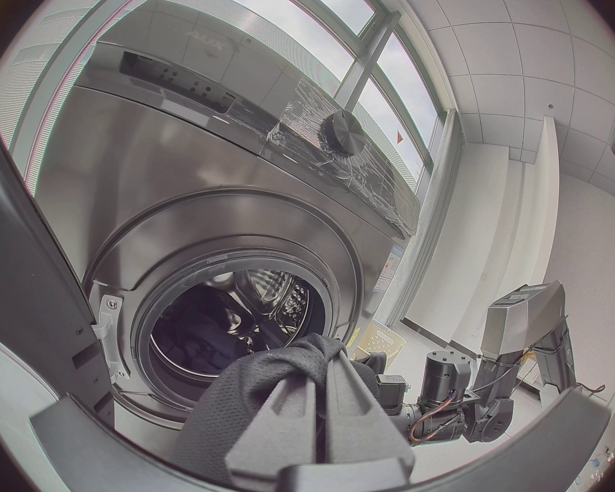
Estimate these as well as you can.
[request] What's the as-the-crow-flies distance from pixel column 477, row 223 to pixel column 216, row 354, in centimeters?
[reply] 268.5
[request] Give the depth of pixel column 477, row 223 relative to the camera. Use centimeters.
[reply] 167.6
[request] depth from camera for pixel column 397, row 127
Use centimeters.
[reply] 137.6
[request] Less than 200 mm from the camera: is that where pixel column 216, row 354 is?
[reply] nope
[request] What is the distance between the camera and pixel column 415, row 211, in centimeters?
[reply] 36.1
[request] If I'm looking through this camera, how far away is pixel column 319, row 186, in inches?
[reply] 8.5
